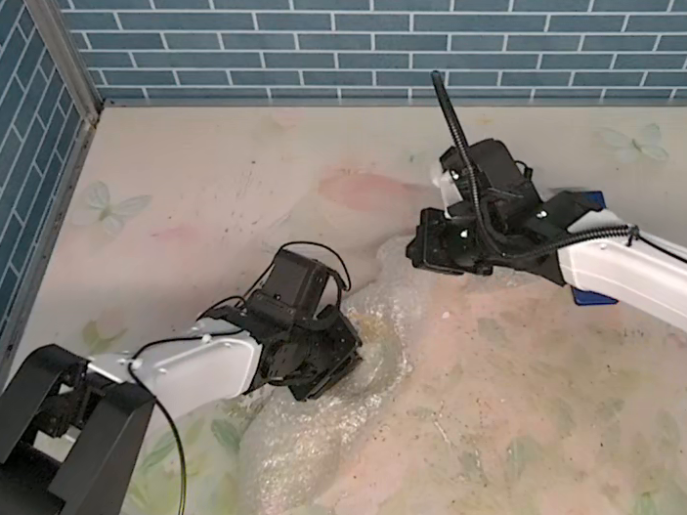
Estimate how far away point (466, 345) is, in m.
0.96
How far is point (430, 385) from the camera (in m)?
0.92
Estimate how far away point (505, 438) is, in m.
0.88
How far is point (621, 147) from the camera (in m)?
1.18
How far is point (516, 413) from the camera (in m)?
0.90
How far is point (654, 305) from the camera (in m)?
0.58
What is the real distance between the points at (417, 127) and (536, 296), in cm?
36.1
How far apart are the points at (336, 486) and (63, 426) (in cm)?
41.3
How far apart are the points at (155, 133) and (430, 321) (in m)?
0.58
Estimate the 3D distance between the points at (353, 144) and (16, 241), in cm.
52.2
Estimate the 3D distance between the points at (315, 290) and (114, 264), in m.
0.43
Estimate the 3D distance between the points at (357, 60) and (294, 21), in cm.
12.6
